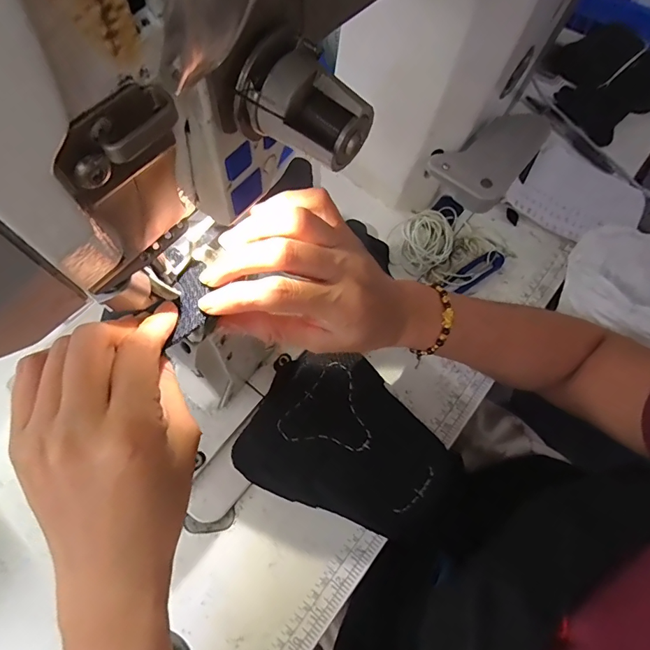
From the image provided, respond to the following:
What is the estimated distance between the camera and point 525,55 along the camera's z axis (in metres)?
0.360

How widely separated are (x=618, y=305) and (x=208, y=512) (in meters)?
0.398

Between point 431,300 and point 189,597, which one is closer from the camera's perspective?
point 431,300

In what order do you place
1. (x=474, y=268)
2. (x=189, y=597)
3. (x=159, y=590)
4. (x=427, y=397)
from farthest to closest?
1. (x=474, y=268)
2. (x=427, y=397)
3. (x=189, y=597)
4. (x=159, y=590)

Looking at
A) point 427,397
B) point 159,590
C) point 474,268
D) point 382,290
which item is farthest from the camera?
point 474,268

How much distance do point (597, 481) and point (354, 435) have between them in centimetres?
36.9

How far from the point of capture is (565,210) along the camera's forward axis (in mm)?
458

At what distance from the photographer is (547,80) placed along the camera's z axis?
54.4cm

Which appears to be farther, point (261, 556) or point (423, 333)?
point (261, 556)

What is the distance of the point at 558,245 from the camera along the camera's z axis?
45.1 centimetres

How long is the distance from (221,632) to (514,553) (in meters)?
0.223

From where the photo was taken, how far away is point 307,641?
319 millimetres

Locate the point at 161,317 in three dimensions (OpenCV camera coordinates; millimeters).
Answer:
(-80, -4, 209)

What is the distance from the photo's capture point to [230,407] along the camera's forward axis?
0.373 m

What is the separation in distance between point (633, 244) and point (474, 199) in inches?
6.02

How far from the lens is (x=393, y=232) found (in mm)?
453

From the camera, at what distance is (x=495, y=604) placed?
23.2 cm

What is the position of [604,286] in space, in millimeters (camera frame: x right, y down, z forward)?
(250, -35, 380)

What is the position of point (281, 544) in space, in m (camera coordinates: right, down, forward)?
(-0.036, 0.179, 0.346)

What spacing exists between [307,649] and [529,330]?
0.970 feet

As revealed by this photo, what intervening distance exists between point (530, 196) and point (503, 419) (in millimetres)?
289

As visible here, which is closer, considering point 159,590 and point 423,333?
point 159,590

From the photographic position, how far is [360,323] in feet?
0.772
